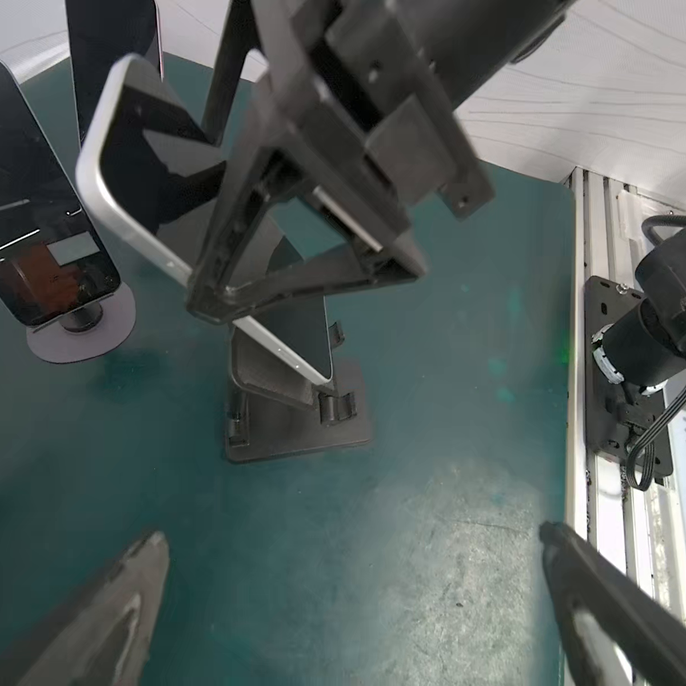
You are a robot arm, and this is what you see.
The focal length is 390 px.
Question: Is the phone stand @ (91,330) on the left or right of the gripper as seen in the photo?
Options: right | left
Answer: left

Question: Approach-axis distance from fingertips to the phone stand @ (91,330), please.
Options: 62.8 cm | 38.4 cm | 14.3 cm | 23.5 cm
Answer: 23.5 cm

